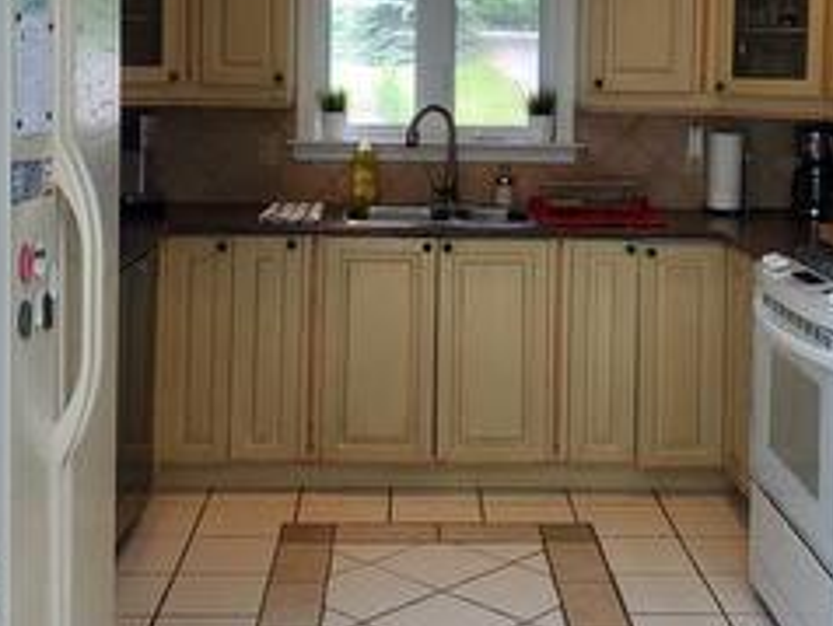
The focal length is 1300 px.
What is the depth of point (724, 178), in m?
4.875
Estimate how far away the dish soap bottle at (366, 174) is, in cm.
474.2
